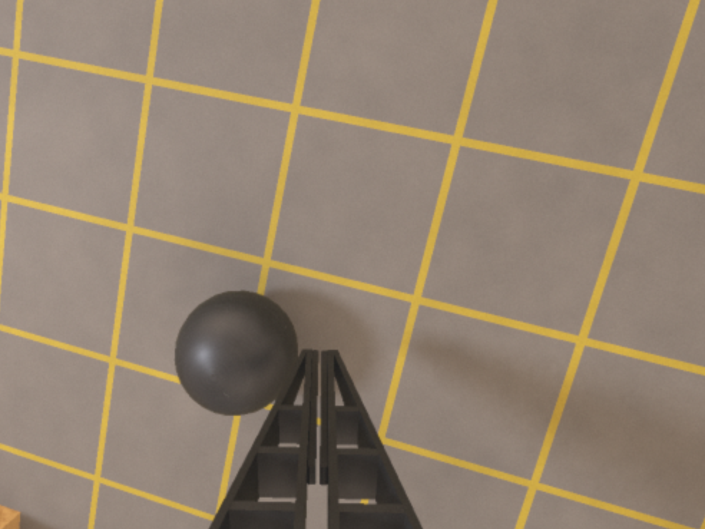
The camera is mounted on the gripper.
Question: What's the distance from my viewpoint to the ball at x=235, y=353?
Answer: Estimated at 13.3 cm.

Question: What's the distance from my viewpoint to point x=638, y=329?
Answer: Estimated at 15.9 cm.

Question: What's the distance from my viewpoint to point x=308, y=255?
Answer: Estimated at 16.6 cm.

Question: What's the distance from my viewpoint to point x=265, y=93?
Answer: Estimated at 15.6 cm.

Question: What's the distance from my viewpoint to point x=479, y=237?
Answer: Estimated at 15.8 cm.

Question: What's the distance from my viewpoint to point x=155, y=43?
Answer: Estimated at 15.6 cm.

